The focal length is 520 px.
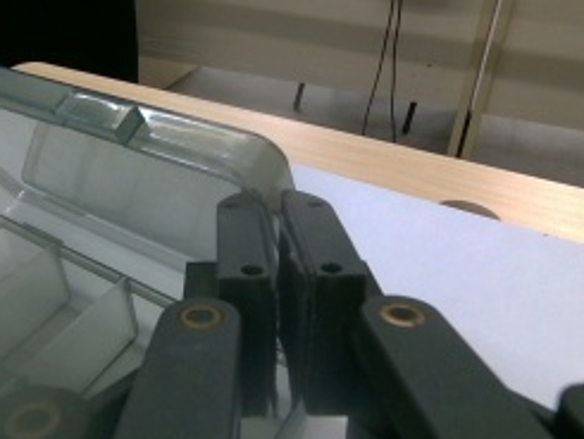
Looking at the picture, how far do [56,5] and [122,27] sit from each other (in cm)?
24.8

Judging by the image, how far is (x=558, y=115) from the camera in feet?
4.65

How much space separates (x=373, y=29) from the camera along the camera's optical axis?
4.659ft

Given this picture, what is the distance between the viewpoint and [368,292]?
0.08 meters

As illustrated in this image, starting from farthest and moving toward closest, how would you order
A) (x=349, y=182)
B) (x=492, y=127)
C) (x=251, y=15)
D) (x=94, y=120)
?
(x=492, y=127) > (x=251, y=15) > (x=349, y=182) > (x=94, y=120)

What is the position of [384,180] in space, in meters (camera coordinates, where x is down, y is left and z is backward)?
(-0.032, -0.072, -0.424)

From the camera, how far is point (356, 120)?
196.2cm

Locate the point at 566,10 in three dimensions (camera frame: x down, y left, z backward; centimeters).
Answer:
(-48.8, -63.2, -127.7)

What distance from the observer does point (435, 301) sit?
0.954ft

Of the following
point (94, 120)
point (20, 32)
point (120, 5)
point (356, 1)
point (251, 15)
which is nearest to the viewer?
point (94, 120)

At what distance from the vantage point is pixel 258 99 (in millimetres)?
1952

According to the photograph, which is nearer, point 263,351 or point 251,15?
point 263,351

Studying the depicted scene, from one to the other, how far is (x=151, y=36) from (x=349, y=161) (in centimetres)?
143.7

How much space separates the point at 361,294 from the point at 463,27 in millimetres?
1434

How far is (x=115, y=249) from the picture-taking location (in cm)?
23.9

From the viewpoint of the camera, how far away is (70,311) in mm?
266

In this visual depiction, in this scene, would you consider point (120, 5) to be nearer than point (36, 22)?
No

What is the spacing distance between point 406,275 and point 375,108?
1.81m

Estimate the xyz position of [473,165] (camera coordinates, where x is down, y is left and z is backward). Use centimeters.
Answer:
(-4.4, -14.6, -44.5)

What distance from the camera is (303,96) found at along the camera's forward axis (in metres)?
2.10

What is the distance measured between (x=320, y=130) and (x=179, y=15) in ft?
4.23

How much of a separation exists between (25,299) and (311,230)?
20.5 cm

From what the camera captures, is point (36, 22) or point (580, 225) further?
point (36, 22)
